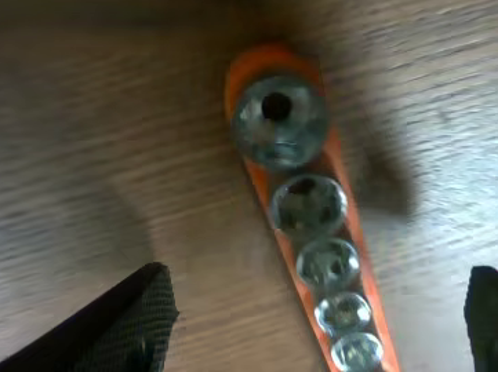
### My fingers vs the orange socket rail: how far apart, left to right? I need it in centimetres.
left 0.8 centimetres

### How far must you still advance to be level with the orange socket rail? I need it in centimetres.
0.6 centimetres

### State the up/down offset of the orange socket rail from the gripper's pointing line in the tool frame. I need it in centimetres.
up 4.8 centimetres

